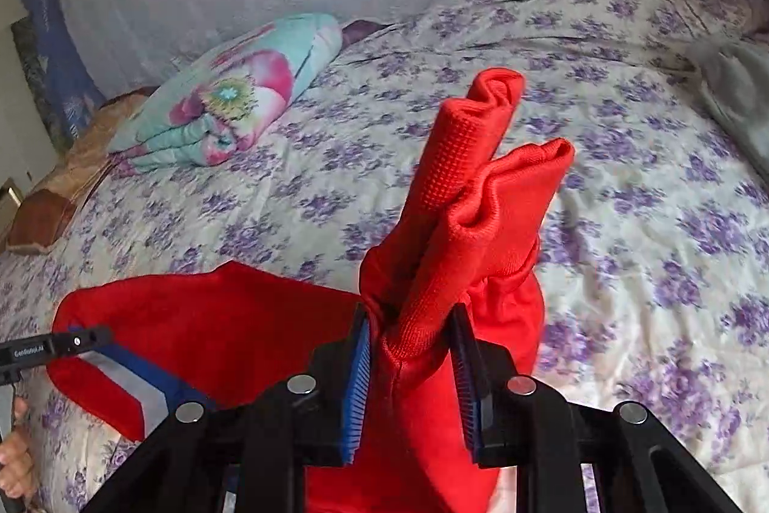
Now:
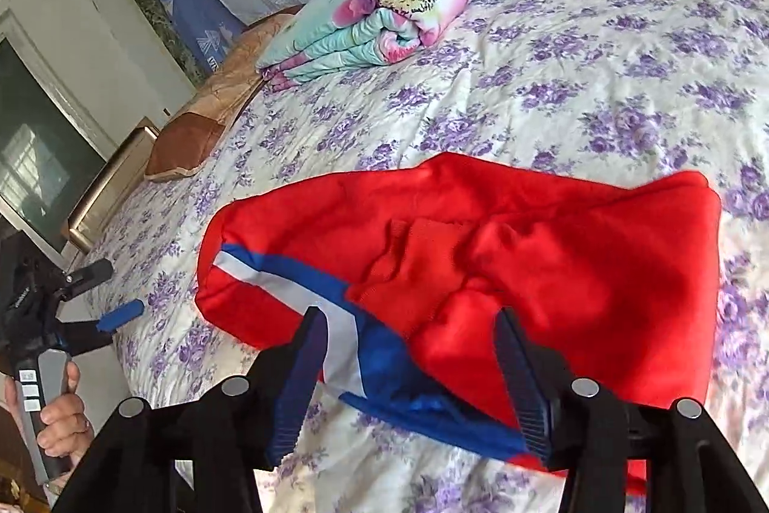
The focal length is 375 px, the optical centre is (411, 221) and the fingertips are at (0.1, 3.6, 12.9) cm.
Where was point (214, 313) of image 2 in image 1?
[65, 386]
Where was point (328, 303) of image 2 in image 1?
[144, 383]
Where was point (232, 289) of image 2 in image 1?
[75, 367]
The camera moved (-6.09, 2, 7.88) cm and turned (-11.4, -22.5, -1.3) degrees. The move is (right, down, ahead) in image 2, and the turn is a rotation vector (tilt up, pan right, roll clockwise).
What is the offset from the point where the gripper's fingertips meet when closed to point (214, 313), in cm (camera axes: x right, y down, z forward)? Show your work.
In image 1: (65, 386)
Lens distortion: too large to triangulate
Depth ≈ 28.5 cm
Right of the camera ≈ -17.1 cm
Down from the camera ≈ 8.0 cm
Offset = (right, down, depth) − fingertips = (-17.1, 8.0, 28.5) − (0.1, 3.6, 12.9) = (-17.2, 4.4, 15.6) cm
Between the fingers? no
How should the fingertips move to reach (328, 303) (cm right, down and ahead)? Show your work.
In image 1: (144, 383)
Lens distortion: too large to triangulate
Depth ≈ 25.7 cm
Right of the camera ≈ -5.9 cm
Down from the camera ≈ 5.8 cm
Offset = (right, down, depth) − fingertips = (-5.9, 5.8, 25.7) − (0.1, 3.6, 12.9) = (-6.0, 2.2, 12.8) cm
Between the fingers? no
